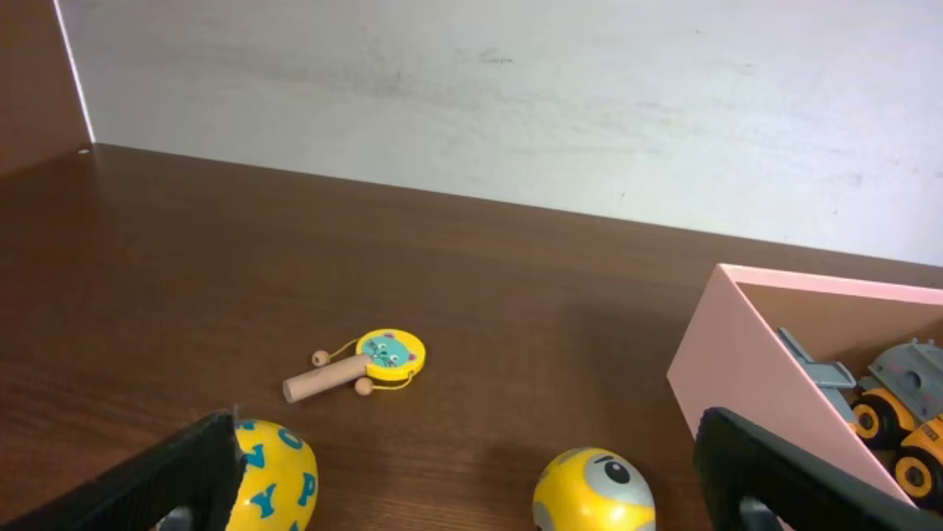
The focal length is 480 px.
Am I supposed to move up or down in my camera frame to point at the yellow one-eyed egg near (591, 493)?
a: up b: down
b
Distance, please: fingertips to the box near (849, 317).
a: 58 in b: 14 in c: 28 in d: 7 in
b
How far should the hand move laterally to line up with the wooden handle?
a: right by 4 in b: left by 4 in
b
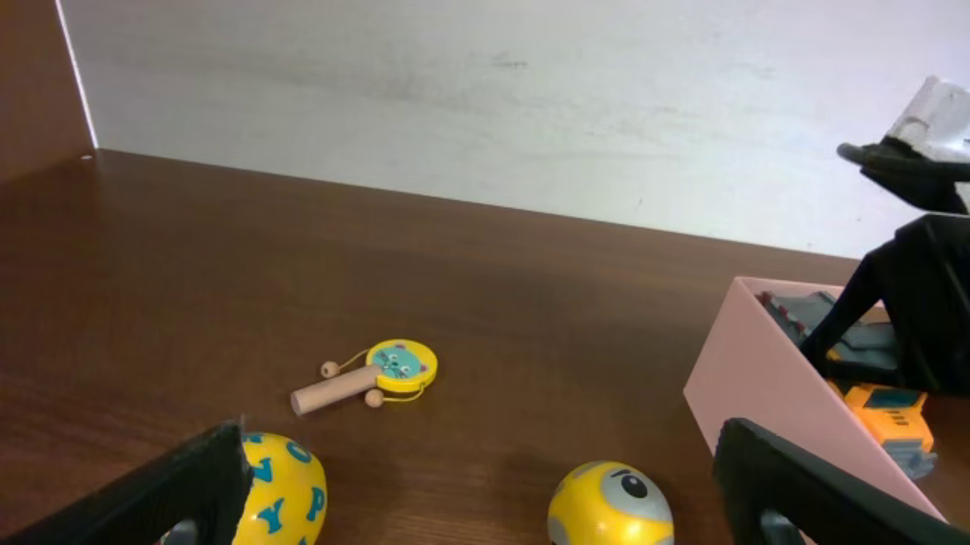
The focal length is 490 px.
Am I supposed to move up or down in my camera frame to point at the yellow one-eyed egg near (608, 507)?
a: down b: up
a
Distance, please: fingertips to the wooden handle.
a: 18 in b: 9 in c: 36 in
b
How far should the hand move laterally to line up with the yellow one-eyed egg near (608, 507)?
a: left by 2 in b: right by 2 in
b
